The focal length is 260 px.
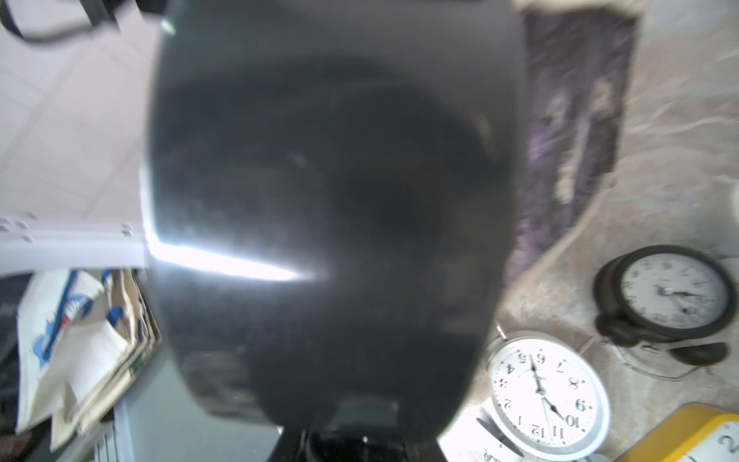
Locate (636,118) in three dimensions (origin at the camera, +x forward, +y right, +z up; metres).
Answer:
(0.329, 0.352, 0.148)

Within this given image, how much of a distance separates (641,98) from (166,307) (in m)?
0.525

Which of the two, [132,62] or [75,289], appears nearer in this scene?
[132,62]

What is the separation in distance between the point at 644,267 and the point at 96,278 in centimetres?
109.9

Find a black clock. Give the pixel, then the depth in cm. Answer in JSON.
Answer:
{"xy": [663, 295], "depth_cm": 24.8}

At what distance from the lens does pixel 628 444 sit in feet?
0.832

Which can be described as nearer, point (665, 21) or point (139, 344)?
point (665, 21)

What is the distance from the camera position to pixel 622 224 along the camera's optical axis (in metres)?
0.304

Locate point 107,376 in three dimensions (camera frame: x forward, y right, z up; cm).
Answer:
(56.8, -55.5, -27.4)

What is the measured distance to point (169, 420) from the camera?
52.0cm

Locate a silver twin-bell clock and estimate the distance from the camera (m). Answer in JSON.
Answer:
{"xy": [547, 392], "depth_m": 0.259}

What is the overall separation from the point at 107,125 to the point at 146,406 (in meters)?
0.561

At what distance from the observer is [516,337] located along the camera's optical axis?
0.290 metres

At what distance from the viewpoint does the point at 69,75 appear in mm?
463

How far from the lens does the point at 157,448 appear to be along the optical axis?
1.685 feet

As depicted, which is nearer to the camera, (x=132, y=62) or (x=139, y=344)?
(x=132, y=62)

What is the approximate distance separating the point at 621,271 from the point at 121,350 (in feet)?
2.882

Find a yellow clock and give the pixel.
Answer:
(687, 437)

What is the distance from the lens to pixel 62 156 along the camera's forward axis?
0.522 meters

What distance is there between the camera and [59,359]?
605mm
